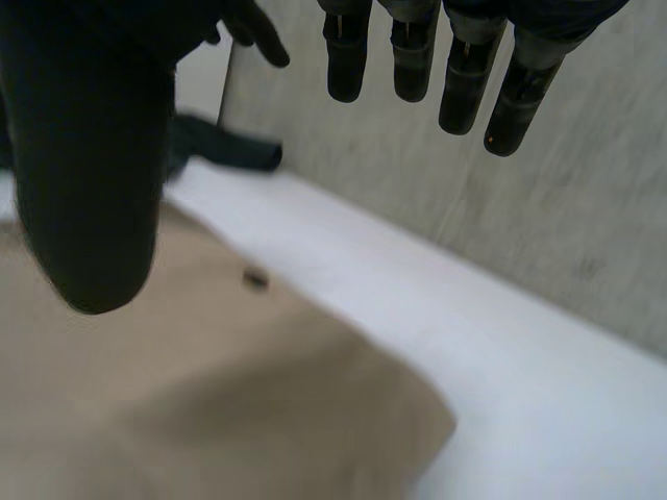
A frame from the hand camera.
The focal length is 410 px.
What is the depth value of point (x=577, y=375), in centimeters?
40.4
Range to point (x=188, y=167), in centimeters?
65.8
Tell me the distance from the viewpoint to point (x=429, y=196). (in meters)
0.668
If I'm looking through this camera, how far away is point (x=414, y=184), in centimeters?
68.2
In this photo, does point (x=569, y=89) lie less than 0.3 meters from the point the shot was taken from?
No.
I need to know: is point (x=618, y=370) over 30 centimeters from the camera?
Yes.
